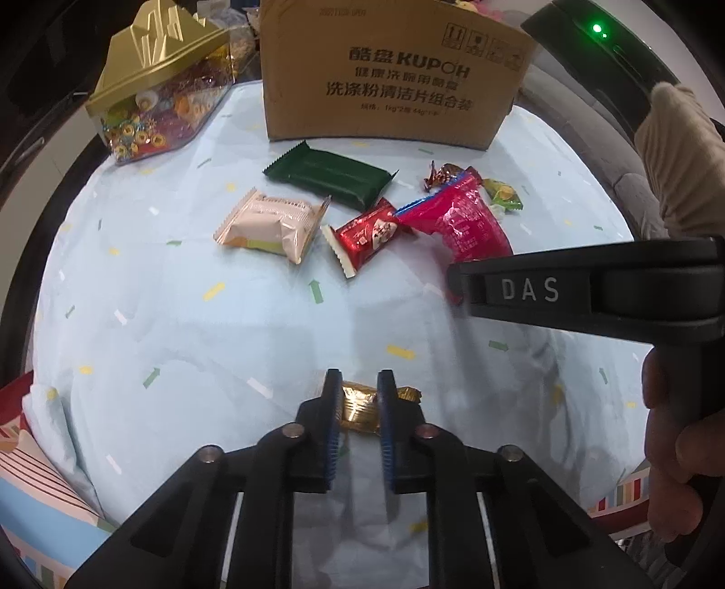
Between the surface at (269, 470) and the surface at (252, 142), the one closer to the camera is the surface at (269, 470).
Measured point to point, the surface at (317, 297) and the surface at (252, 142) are 178mm apart.
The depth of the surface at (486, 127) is 219mm.
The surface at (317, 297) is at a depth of 157mm.
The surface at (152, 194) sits 181mm from the camera.
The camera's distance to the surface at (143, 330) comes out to 135mm.
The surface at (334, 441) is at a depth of 82mm.
